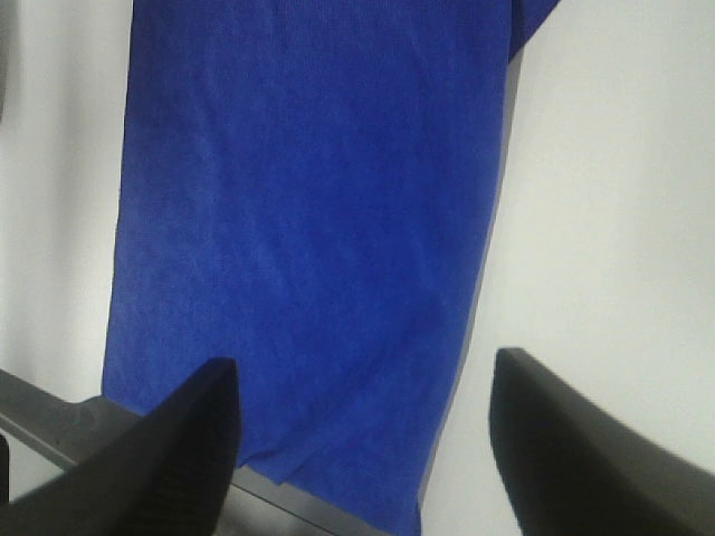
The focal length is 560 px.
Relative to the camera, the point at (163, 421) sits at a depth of 90 mm.
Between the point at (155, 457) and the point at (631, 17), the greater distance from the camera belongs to the point at (631, 17).
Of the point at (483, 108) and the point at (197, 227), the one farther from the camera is the point at (197, 227).
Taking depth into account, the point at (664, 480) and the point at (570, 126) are 261 mm apart.
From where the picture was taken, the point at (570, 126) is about 301 mm away.
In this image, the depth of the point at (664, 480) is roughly 70 mm.
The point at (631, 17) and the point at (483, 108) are 83 mm apart.
